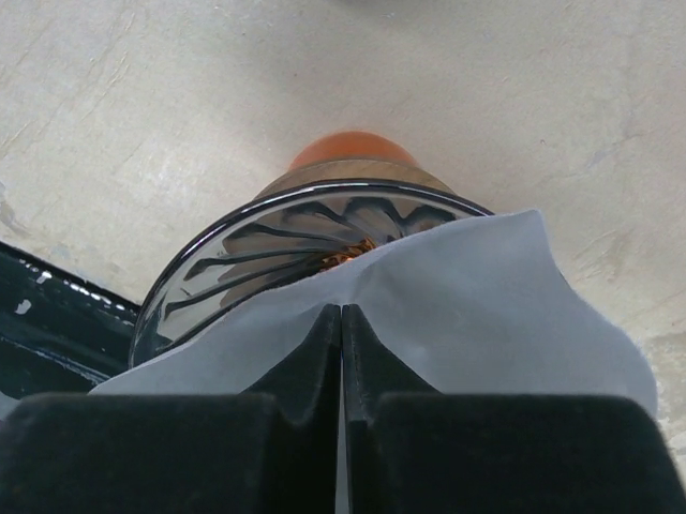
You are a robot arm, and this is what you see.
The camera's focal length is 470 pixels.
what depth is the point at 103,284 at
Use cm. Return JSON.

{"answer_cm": 31.7}

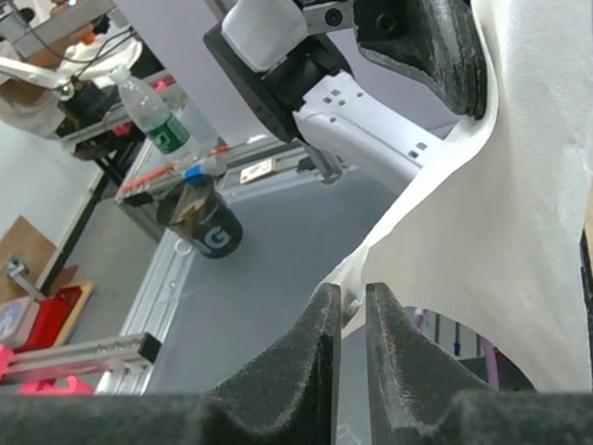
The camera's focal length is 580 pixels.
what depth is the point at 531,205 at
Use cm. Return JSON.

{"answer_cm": 11.4}

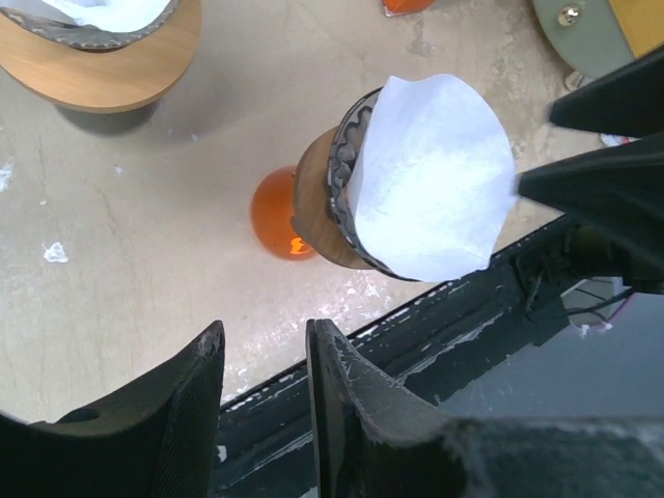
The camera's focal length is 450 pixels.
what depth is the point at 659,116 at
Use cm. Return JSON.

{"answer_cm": 21.1}

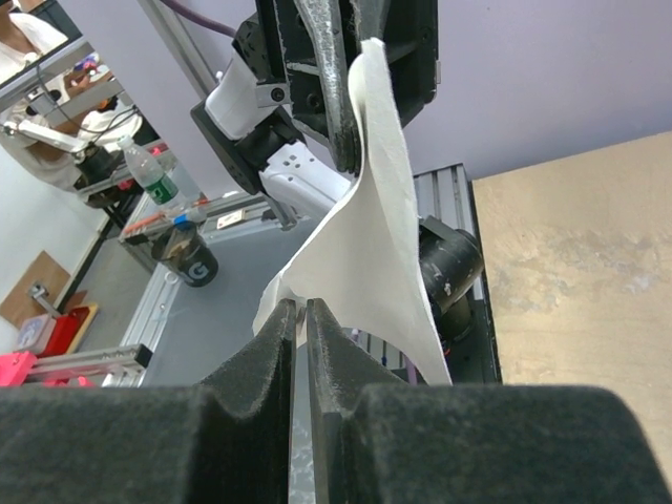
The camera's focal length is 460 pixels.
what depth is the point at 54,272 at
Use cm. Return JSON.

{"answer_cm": 255.6}

